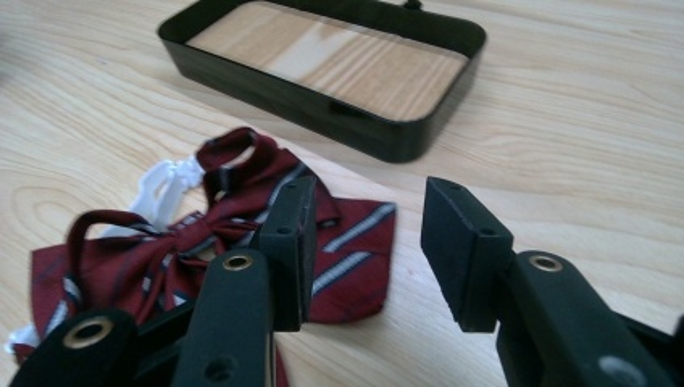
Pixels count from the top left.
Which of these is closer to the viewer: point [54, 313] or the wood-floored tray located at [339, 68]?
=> Point [54, 313] is in front.
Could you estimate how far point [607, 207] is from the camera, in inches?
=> The camera is 6.3in from point [607, 207].
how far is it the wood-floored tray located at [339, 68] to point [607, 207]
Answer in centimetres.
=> It comes to 16.3cm.
